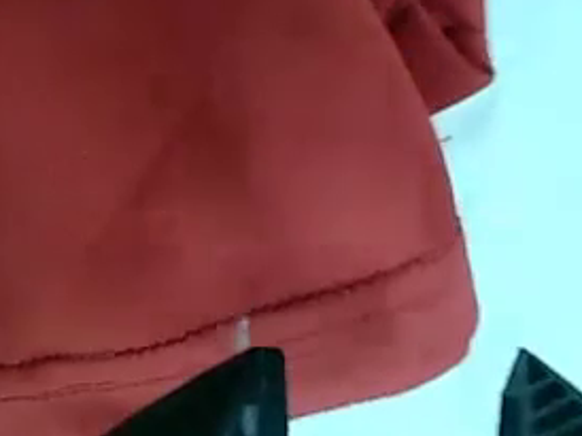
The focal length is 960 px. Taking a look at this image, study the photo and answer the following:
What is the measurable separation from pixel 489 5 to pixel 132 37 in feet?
0.194

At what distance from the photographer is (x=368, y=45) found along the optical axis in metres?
0.145

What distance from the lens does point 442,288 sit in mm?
156

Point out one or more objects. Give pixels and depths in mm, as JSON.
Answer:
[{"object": "hem", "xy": [22, 426], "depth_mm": 173}]

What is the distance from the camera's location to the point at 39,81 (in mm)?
148

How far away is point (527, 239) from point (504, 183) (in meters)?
0.012

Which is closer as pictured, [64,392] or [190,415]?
[190,415]

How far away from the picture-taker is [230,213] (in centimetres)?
15.2

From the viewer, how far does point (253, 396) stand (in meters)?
0.125

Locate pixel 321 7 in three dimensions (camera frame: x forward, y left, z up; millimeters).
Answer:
(144, -5, 31)

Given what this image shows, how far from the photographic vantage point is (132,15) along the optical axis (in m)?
0.145

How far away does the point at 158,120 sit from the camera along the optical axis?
15.0 centimetres

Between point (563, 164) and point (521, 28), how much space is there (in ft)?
0.083

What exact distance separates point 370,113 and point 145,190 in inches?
1.48

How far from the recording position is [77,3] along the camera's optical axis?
0.472ft

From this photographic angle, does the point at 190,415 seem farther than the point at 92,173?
No

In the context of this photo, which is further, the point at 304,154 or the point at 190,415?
the point at 304,154

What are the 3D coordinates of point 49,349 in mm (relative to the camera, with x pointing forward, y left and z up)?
(163, 41, -22)
